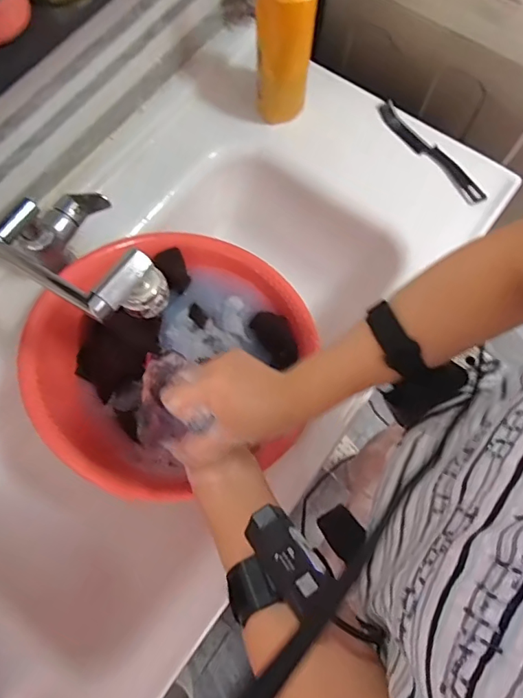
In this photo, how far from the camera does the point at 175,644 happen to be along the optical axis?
625 mm

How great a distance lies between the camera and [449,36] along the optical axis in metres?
0.66

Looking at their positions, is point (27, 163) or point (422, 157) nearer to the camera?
point (27, 163)

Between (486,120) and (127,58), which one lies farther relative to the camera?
(486,120)

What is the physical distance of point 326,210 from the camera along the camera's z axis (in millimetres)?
725

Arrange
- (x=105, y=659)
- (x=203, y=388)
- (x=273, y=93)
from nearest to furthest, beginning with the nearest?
1. (x=203, y=388)
2. (x=105, y=659)
3. (x=273, y=93)

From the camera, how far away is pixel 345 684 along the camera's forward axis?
12.76 inches

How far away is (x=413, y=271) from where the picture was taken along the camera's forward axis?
2.203ft

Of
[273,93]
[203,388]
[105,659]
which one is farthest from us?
[273,93]

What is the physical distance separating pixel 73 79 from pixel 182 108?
7.38 inches

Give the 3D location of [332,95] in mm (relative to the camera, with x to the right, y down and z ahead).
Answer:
(110, -394, 736)

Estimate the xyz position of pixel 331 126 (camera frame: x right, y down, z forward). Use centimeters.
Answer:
(10.6, -33.9, 72.5)

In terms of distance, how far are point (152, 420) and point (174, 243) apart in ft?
1.14

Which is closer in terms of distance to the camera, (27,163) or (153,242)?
(27,163)

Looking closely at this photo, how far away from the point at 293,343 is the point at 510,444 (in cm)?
40.5

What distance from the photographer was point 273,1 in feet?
1.79

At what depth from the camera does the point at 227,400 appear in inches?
15.82

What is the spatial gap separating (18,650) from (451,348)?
0.55 m

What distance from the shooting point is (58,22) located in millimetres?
420

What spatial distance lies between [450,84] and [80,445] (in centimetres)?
71.5

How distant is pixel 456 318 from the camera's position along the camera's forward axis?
14.70 inches

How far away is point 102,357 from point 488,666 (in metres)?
0.57

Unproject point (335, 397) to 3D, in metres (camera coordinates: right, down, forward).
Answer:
(0.061, 0.039, 0.409)
